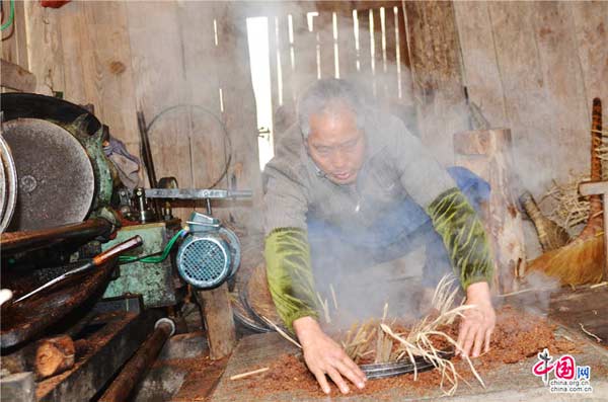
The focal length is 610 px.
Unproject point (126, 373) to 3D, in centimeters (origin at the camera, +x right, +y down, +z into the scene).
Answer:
(-88, 85, 304)

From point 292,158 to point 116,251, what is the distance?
3.69ft

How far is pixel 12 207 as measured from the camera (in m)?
2.69

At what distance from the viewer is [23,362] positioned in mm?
2434

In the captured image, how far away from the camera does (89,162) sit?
3.44 metres

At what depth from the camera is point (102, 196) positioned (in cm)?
358

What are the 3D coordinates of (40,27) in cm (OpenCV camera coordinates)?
(-229, -151, 534)

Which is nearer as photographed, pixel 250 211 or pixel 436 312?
pixel 436 312

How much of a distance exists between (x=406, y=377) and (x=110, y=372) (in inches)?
56.8

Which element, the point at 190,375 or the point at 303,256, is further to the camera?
the point at 190,375

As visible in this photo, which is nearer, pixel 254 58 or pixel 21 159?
pixel 21 159

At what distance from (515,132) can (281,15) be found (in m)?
2.44

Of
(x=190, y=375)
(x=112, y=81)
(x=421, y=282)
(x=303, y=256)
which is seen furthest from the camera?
(x=112, y=81)

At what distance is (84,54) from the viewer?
5539 millimetres

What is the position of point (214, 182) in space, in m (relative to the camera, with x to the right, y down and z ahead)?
(-0.82, -0.17, 5.63)

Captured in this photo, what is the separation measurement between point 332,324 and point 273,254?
0.69 m

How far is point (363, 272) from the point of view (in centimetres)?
478

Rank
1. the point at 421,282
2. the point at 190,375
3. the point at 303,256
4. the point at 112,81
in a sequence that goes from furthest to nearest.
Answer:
the point at 112,81
the point at 421,282
the point at 190,375
the point at 303,256

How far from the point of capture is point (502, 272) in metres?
4.48

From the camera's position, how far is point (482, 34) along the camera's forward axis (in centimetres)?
569

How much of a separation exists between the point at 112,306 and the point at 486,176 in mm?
2739

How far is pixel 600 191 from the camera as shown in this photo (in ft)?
14.7

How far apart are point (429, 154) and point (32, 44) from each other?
370 centimetres
